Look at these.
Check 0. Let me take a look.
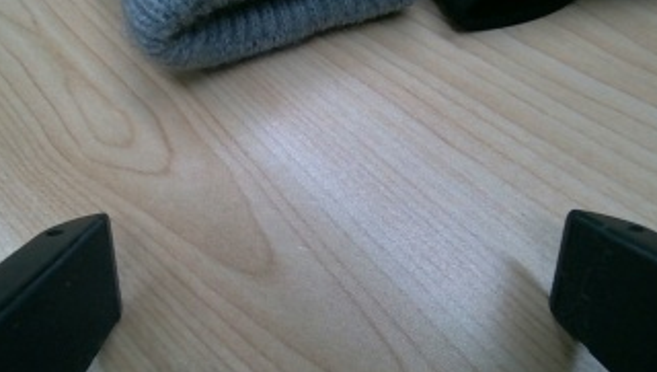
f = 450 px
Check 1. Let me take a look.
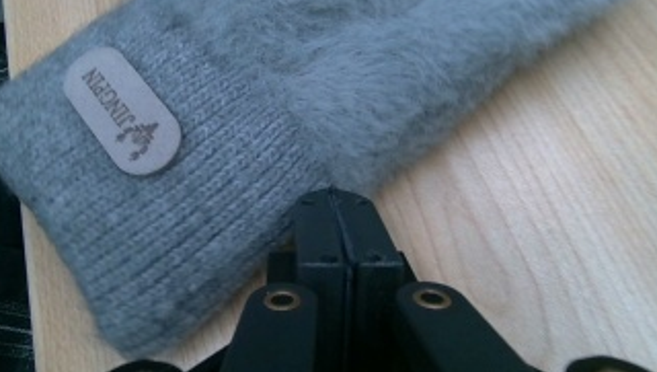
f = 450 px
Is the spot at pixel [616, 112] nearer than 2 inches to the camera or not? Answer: no
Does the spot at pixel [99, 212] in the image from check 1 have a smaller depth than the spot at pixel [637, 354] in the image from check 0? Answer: no
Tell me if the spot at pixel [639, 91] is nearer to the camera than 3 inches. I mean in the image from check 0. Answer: no
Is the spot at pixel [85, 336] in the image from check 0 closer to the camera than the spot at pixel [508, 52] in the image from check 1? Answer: yes
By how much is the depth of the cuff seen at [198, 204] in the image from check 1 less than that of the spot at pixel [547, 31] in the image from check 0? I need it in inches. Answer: 1.0
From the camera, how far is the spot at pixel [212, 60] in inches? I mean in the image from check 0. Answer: 4.6
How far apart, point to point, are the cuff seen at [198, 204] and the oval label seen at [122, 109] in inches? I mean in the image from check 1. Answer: 1.5
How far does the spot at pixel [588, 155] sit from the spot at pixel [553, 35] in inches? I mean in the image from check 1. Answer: 1.4
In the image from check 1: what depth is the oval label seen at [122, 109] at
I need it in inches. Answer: 4.9
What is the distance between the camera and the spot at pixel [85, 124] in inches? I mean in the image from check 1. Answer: 4.9
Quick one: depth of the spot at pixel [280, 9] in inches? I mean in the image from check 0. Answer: 4.7
